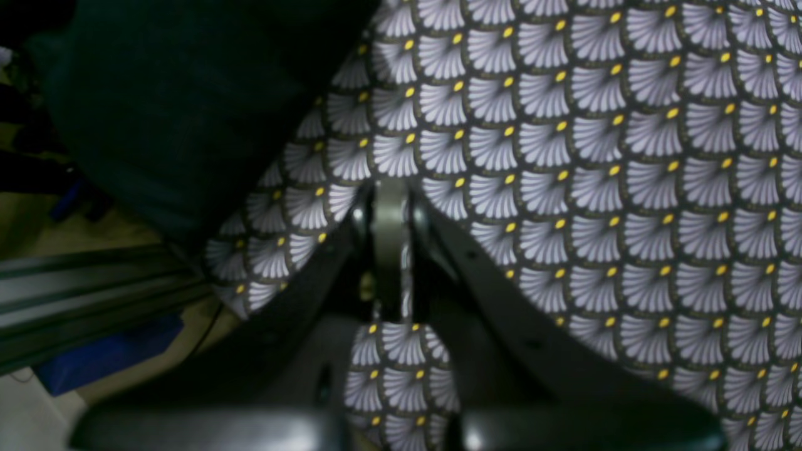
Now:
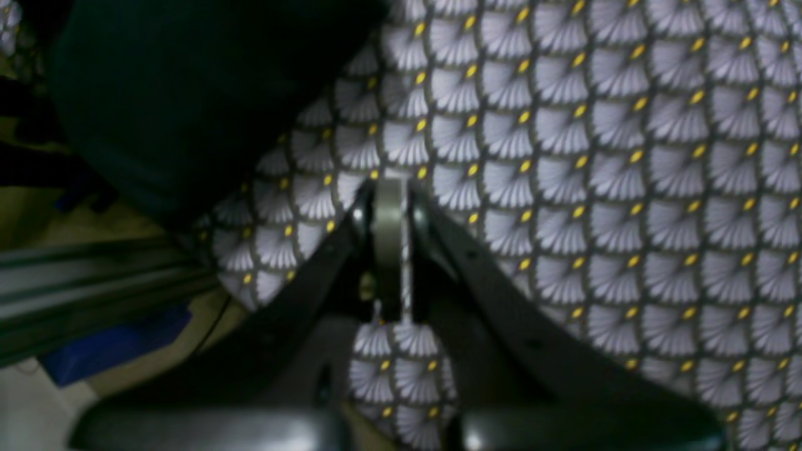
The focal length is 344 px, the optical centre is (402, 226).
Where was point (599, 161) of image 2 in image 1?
[579, 174]
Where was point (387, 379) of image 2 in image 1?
[376, 388]
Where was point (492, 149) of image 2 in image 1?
[479, 162]
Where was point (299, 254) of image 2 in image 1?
[291, 264]
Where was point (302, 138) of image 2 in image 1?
[295, 150]
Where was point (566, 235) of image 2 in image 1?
[549, 246]
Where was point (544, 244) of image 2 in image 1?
[527, 255]
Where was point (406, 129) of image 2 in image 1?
[396, 142]
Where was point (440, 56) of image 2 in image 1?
[428, 72]
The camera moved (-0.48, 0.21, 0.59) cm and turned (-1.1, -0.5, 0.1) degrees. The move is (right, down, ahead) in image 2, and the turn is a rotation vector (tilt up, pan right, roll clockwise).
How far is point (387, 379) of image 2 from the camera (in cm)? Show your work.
Same point in image 1: (376, 388)
Lens distortion: small
Corrected for the turn = (376, 388) rotated by (1.1, 0.5, -0.1) degrees = (380, 380)
Disparity in x = 380 - 387 = -7 px, too small to triangulate
Depth by eye ~ 20.4 cm
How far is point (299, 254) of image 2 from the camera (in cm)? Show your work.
Same point in image 1: (291, 264)
Lens distortion: small
Corrected for the turn = (291, 264) rotated by (1.1, 0.5, -0.1) degrees = (295, 257)
Disparity in x = 295 - 299 = -4 px, too small to triangulate
Depth by eye ~ 20.5 cm
